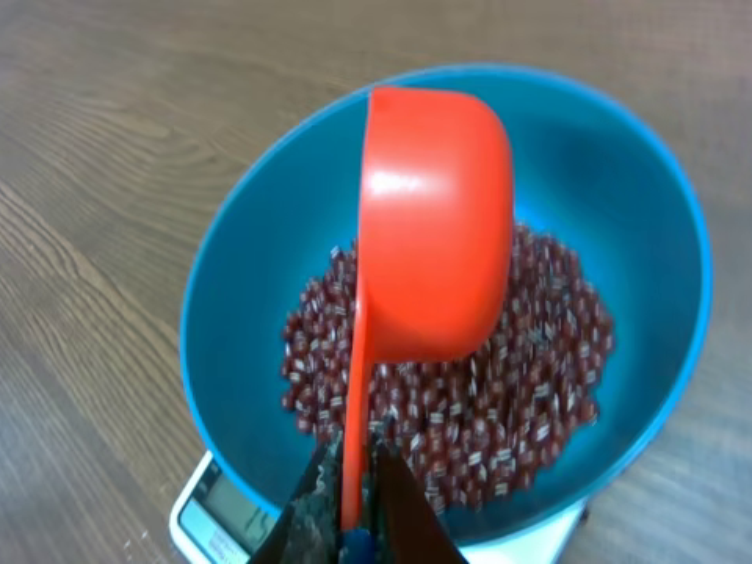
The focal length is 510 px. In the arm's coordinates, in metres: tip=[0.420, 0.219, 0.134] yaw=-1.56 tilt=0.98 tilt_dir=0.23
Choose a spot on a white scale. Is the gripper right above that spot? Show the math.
White scale: at (220, 525)
Where the gripper would land: (448, 509)
Offset right in the picture: about -0.113 m
Offset up in the picture: about -0.001 m
Picture right, in the arm's axes = (cos(yaw), sin(yaw)) = (cos(-1.56), sin(-1.56)) = (0.011, -1.000)
Picture up, in the arm's axes = (-sin(yaw), cos(yaw)) = (1.000, 0.011)
Move = offset right * picture right + offset up * picture up = -0.113 * (0.011, -1.000) + (-0.001) * (1.000, 0.011) = (-0.002, 0.113) m
Goal = tip + move = (0.420, 0.219) + (-0.002, 0.113) = (0.418, 0.332) m
Distance to move = sqrt((-0.002)^2 + 0.113^2) = 0.113 m
Lined up (within 0.02 m)? 0.113 >= 0.02, so no
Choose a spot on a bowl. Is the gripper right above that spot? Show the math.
Bowl: at (602, 188)
Where the gripper would land: (448, 509)
Offset right in the picture: about 0.065 m
Offset up in the picture: about 0.101 m
Picture right, in the arm's axes = (cos(yaw), sin(yaw)) = (cos(-1.56), sin(-1.56)) = (0.011, -1.000)
Picture up, in the arm's axes = (-sin(yaw), cos(yaw)) = (1.000, 0.011)
Move = offset right * picture right + offset up * picture up = 0.065 * (0.011, -1.000) + 0.101 * (1.000, 0.011) = (0.102, -0.064) m
Goal = tip + move = (0.420, 0.219) + (0.102, -0.064) = (0.522, 0.155) m
Distance to move = sqrt(0.102^2 + (-0.064)^2) = 0.120 m
Lined up (within 0.02 m)? 0.120 >= 0.02, so no
